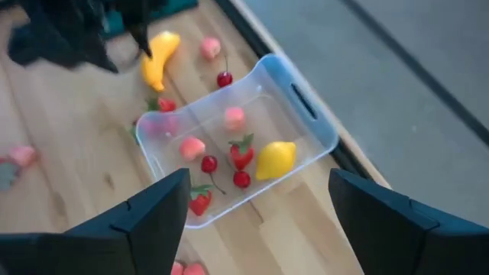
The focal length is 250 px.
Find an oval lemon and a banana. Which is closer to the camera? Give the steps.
Oval lemon: pixel (276, 160), depth ≈ 30.1 cm
Banana: pixel (159, 56), depth ≈ 36.2 cm
Depths: 30.1 < 36.2
Answer: oval lemon
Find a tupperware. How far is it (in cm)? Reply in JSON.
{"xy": [301, 107], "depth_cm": 32.7}
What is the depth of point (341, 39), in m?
1.389
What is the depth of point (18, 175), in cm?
32.8
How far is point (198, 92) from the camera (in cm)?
37.3
